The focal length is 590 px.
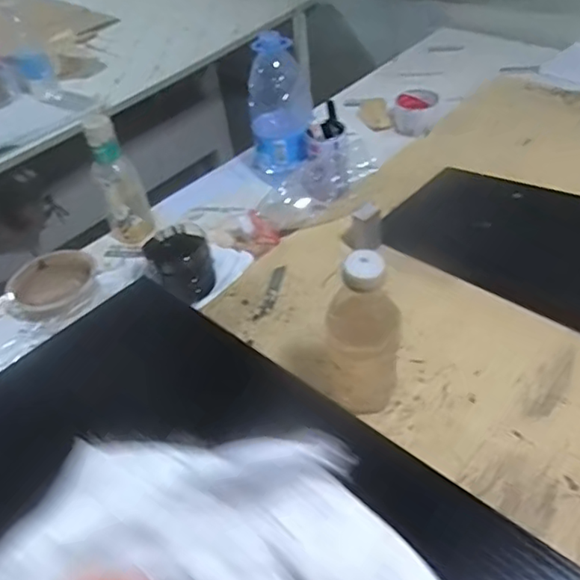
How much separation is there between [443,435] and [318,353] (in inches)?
7.00

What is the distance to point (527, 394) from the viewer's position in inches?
26.66

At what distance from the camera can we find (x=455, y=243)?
2.838ft

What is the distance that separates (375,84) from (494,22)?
40.9 cm

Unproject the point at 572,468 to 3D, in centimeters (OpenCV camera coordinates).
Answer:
(29.0, 18.3, 60.5)

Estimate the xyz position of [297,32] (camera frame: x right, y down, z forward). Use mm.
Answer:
(21, -768, 1757)

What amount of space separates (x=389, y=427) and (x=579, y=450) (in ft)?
0.65

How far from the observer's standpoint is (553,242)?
32.51 inches

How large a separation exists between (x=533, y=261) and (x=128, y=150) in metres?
1.57

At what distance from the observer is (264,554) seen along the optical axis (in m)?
0.31

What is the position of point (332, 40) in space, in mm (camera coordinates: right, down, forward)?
(163, -947, 2239)

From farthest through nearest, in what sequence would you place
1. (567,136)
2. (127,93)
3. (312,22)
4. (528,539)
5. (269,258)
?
(312,22)
(127,93)
(567,136)
(269,258)
(528,539)

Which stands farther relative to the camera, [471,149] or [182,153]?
[182,153]

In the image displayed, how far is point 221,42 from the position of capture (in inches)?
62.87

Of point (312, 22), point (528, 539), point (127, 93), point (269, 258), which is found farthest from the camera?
point (312, 22)

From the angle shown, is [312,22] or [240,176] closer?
[240,176]

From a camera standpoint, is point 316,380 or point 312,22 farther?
point 312,22

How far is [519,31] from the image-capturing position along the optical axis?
4.600 feet

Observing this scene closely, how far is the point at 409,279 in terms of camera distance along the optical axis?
0.82 metres

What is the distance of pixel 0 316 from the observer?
88.5cm

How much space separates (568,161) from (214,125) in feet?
5.17

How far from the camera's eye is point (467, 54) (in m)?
1.34

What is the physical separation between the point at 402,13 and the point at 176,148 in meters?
0.98
